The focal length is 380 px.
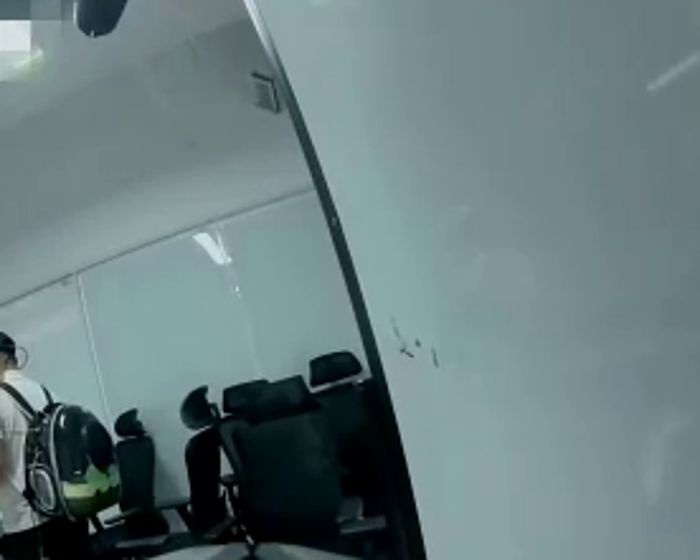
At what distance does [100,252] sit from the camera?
2.370m

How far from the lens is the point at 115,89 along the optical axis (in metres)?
2.513

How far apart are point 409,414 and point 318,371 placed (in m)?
2.081

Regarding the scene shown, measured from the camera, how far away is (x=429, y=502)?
221 mm

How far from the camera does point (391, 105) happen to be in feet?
0.599

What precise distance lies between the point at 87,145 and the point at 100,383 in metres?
1.839

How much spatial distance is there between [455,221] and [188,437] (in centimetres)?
253.0

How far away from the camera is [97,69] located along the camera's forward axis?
2.290 metres

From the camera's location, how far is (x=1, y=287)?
7.292 ft

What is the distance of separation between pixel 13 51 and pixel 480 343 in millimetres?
2134

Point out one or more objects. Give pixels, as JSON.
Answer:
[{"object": "backpack", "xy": [39, 437]}]

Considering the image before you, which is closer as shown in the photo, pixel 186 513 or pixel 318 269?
pixel 186 513

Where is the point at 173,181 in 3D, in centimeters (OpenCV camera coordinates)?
(-119.5, -74.1, 252.4)

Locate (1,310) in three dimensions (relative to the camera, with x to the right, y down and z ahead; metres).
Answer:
(-2.683, 0.109, 2.211)

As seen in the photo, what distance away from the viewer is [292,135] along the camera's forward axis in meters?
2.687

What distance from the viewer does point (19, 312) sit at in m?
2.231

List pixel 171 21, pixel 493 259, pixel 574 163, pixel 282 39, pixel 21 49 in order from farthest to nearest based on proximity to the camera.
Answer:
1. pixel 171 21
2. pixel 21 49
3. pixel 282 39
4. pixel 493 259
5. pixel 574 163

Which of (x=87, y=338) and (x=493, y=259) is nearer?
(x=493, y=259)
